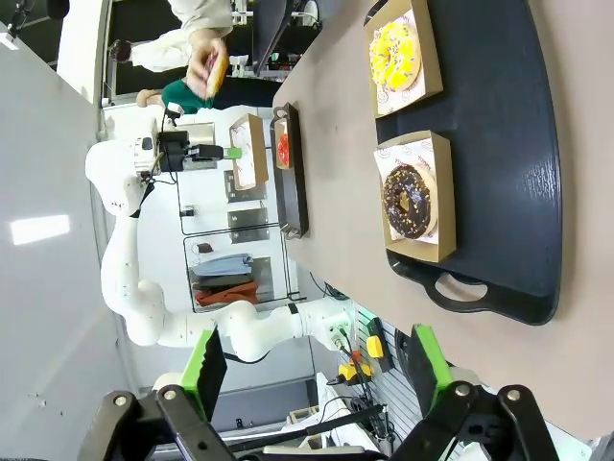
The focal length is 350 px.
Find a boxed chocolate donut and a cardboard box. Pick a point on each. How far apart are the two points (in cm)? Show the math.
Boxed chocolate donut: pixel (414, 160), depth ≈ 37.8 cm
Cardboard box: pixel (389, 101), depth ≈ 41.7 cm
Difference across the image ≈ 9.0 cm
Depth difference = 41.7 - 37.8 = 3.9 cm
Total distance = sqrt(difference across the image^2 + depth difference^2) = sqrt(9.0^2 + 3.9^2) = 9.8 cm
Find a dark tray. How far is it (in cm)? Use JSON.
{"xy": [493, 110], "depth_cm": 28.8}
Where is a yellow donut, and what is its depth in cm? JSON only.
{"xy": [393, 50], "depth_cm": 38.0}
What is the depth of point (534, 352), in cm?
27.2
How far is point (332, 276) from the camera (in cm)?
80.6
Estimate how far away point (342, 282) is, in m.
0.75
